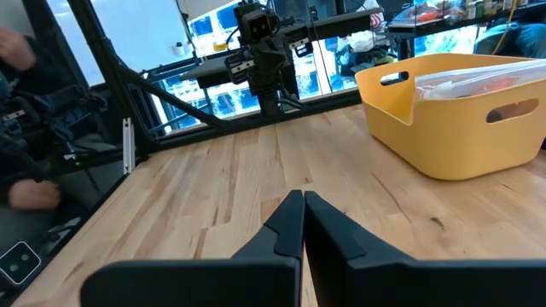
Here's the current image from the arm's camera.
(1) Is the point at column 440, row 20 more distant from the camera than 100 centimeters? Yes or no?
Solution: Yes.
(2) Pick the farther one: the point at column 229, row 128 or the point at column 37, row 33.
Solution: The point at column 37, row 33.
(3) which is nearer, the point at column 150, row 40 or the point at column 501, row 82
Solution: The point at column 501, row 82.
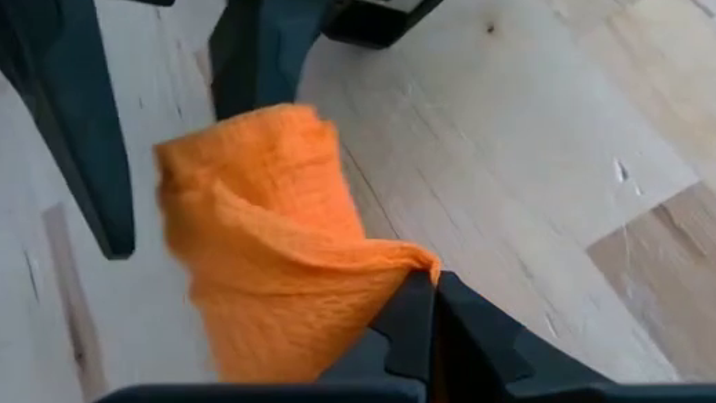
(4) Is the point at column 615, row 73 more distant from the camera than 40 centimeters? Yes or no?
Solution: No.
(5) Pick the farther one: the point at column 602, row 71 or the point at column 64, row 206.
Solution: The point at column 64, row 206.
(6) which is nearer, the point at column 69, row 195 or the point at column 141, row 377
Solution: The point at column 141, row 377.
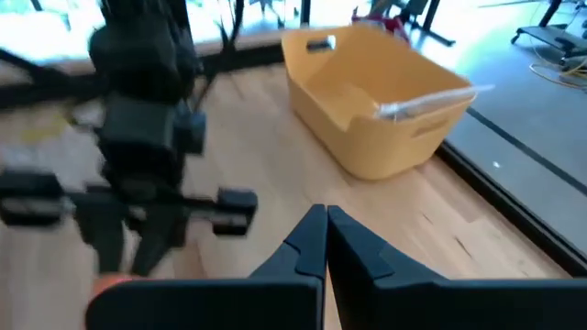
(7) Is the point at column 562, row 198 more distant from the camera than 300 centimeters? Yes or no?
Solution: No.
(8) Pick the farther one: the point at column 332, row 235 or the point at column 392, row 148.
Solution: The point at column 392, row 148.
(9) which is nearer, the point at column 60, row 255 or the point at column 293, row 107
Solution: The point at column 60, row 255.
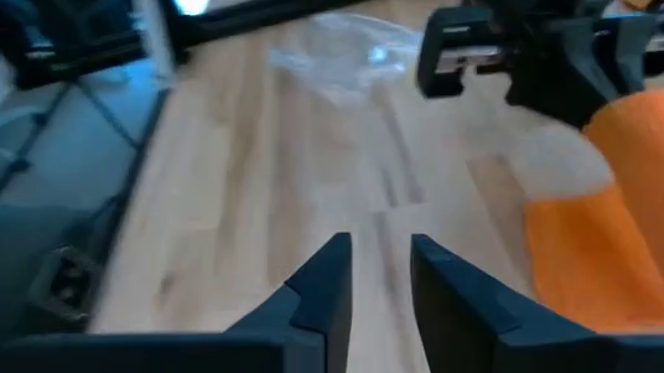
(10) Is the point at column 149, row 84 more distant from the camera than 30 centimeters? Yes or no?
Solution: Yes.
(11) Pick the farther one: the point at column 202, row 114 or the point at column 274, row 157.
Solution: The point at column 202, row 114.
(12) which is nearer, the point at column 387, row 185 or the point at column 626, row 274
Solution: The point at column 626, row 274.
